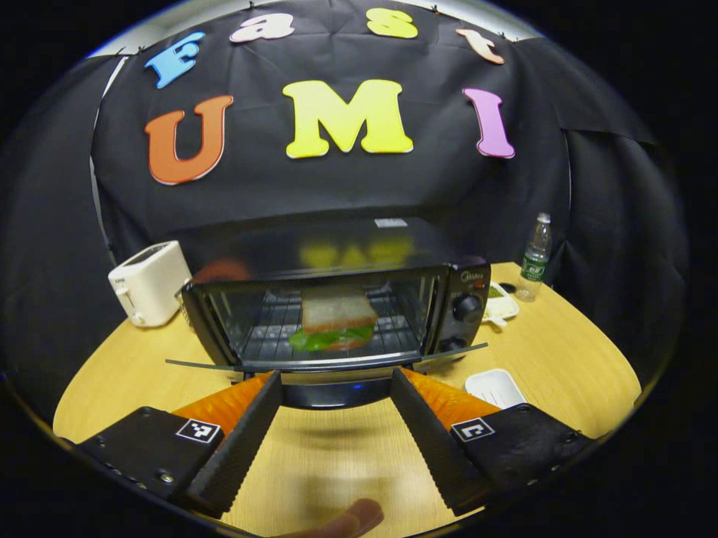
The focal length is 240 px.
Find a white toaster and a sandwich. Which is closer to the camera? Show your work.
White toaster: pixel (152, 275), depth: about 41.9 cm
Sandwich: pixel (340, 318), depth: about 32.4 cm
Comparison: 32.4 < 41.9
Closer to the camera: sandwich
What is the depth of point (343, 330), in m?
0.322
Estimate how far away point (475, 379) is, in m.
0.248
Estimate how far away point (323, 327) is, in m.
0.320
